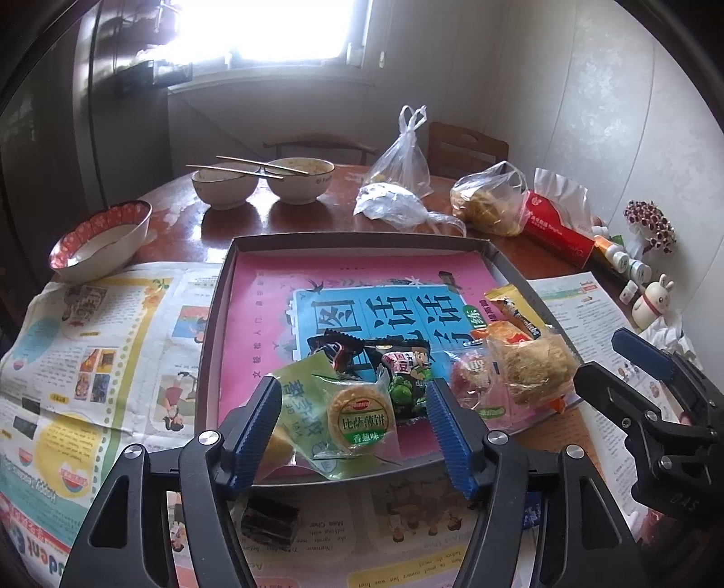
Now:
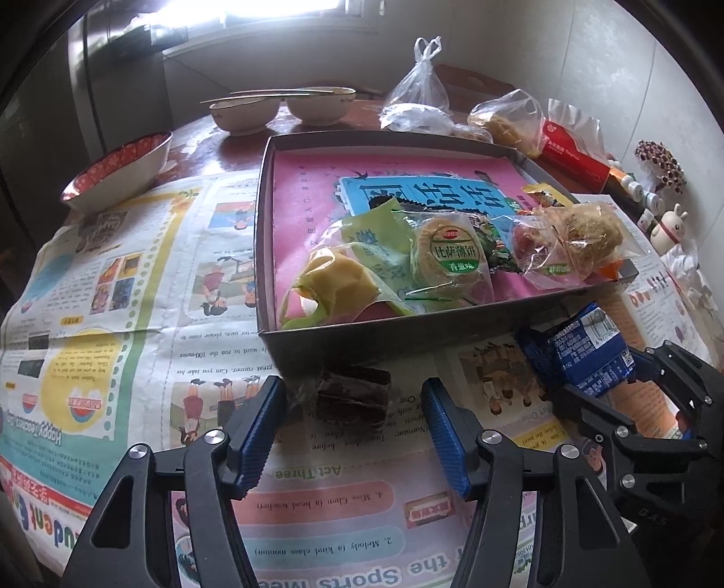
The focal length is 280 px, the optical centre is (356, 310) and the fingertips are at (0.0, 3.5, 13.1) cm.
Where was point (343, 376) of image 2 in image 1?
[260, 513]
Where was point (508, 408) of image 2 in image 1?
[411, 536]
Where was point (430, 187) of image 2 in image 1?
[383, 302]
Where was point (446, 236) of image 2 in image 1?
[356, 407]
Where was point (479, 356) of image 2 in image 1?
[392, 492]
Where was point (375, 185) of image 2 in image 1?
[327, 301]
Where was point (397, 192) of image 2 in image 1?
[346, 312]
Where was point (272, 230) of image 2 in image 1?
[222, 359]
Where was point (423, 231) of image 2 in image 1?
[334, 403]
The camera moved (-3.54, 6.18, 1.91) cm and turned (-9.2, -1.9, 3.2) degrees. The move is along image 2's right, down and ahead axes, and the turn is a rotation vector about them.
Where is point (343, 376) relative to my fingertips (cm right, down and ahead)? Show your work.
Match in image 1: (260, 513)
Lens distortion: too large to triangulate
Estimated depth ≈ 10.6 cm
Right of the camera = (x - centre x) * depth / focal length = (343 - 356) * 10.6 / 280 = -0.5 cm
Down from the camera = (y - centre y) * depth / focal length = (376 - 310) * 10.6 / 280 = 2.5 cm
Offset = (right, down, depth) - fingertips = (-0.5, 2.5, 10.6) - (0.0, 3.5, 13.1) = (-0.5, -1.0, -2.5) cm
Between the fingers? maybe
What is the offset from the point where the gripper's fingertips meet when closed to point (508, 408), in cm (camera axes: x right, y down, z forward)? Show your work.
Match in image 1: (411, 536)
Lens distortion: large, but it has little effect on this depth
Corrected for the turn = (411, 536) rotated by (9.2, 1.9, -3.2) degrees = (425, 468)
Parallax in x = 425 - 508 = -83 px
Pixels from centre = 425 - 356 = 69 px
Depth = (focal length * move right - pixels from centre * move ahead) / parallax = (280 * (-3.54) - 69 * 1.91) / (-83) = (-991.2 - 131.79) / (-83) = -1122.99 / (-83) = 13.5 cm
Right of the camera ≈ 8.6 cm
Down from the camera ≈ 5.6 cm
Offset = (right, down, depth) - fingertips = (8.6, 5.6, 13.5) - (0.0, 3.5, 13.1) = (8.6, 2.1, 0.4) cm
Between the fingers? no
